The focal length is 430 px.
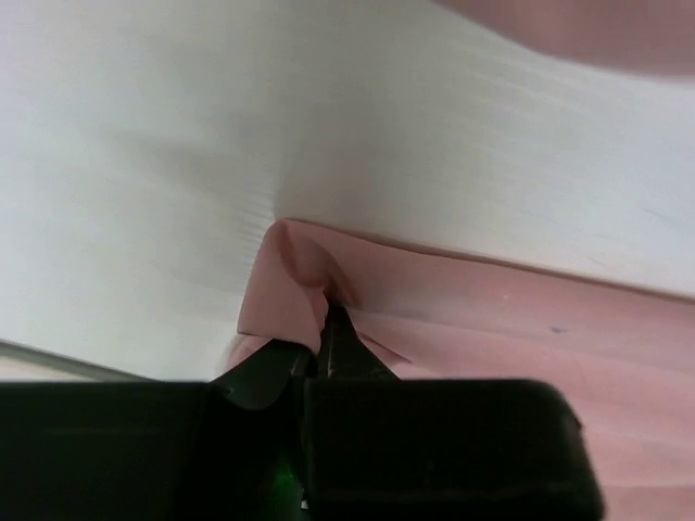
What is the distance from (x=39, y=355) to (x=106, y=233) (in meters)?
0.19

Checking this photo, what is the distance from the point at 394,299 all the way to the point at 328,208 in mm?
39

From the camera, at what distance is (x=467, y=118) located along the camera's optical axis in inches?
3.39

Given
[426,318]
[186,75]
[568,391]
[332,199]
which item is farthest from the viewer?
[568,391]

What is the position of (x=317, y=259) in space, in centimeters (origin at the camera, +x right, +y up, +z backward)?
(-0.6, 0.1, -12.5)

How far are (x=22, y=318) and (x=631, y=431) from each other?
293mm

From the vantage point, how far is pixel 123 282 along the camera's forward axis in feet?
0.53

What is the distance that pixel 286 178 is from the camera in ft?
0.34

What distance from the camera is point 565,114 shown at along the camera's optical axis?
8.3cm

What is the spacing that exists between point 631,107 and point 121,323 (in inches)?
8.02

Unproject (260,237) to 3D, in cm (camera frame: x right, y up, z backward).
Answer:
(-2.3, 0.8, -12.3)

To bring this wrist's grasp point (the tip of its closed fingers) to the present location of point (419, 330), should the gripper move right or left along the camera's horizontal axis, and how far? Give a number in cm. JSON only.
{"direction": "right", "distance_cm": 3.2}

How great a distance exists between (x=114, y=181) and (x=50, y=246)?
0.191 ft

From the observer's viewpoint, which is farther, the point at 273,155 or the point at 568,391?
the point at 568,391

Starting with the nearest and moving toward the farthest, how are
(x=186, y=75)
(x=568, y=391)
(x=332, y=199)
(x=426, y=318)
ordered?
(x=186, y=75)
(x=332, y=199)
(x=426, y=318)
(x=568, y=391)

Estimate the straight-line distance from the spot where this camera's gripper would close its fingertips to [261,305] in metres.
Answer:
0.03

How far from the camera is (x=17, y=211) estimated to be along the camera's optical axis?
13.5 cm

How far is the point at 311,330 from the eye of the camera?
113 mm

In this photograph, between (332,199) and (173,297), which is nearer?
(332,199)

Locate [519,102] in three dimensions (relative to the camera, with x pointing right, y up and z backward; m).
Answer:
(0.035, 0.031, -0.082)

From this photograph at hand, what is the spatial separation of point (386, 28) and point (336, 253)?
6.1cm

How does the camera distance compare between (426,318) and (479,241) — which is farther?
(426,318)

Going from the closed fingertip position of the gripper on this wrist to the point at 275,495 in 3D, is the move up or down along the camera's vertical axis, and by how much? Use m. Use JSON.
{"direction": "down", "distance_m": 0.018}

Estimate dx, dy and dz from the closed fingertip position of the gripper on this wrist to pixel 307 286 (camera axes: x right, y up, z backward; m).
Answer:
(-0.004, 0.010, 0.018)

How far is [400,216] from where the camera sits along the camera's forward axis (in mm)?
110

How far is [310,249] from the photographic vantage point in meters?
0.12

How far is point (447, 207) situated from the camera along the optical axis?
0.10m
